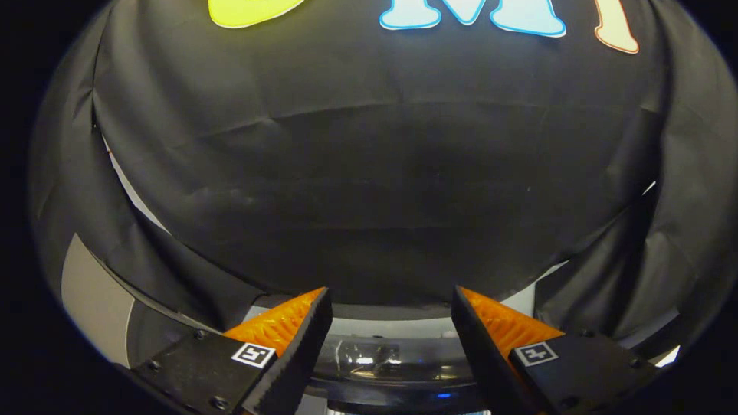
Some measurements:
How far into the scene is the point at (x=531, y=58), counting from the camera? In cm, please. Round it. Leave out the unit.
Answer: 33
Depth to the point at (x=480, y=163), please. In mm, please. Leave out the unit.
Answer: 520
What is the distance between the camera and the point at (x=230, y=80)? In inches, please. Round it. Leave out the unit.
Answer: 17
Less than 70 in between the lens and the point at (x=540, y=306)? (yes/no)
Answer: yes
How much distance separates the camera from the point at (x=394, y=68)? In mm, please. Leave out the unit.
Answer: 408
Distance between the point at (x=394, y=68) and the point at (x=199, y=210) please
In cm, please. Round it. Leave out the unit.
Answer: 72
